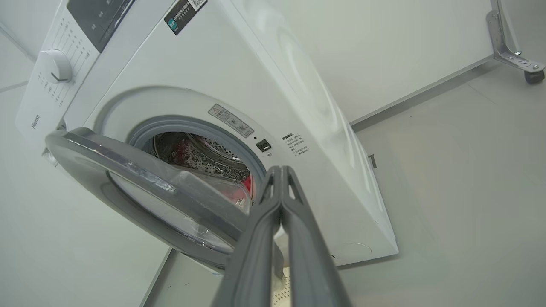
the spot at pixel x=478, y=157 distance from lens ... 21.5 inches
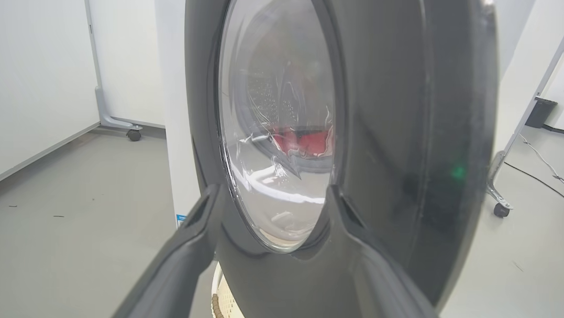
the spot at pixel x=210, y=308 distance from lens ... 21.2 inches
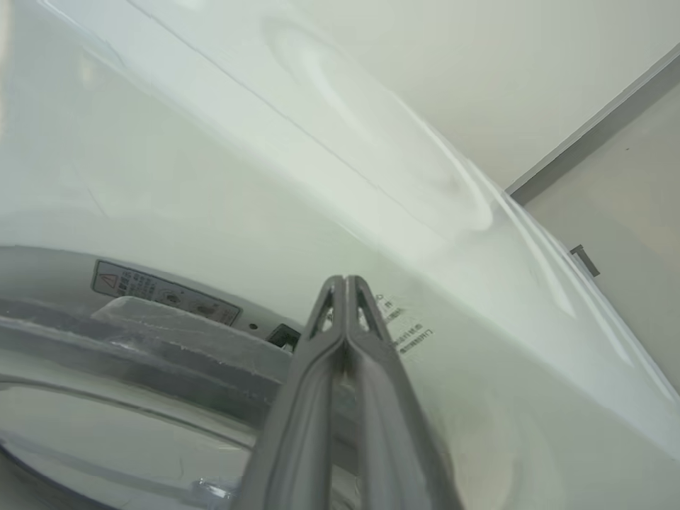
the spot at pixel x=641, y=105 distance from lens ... 21.5 inches
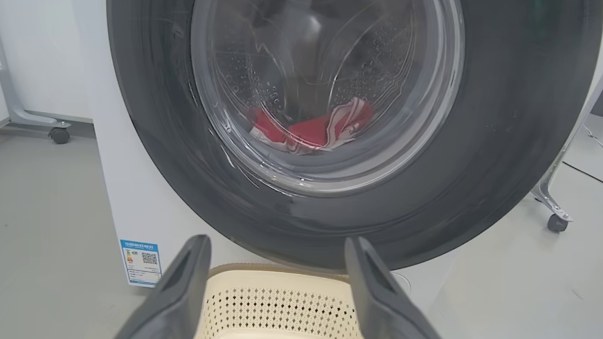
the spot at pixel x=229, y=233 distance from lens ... 16.3 inches
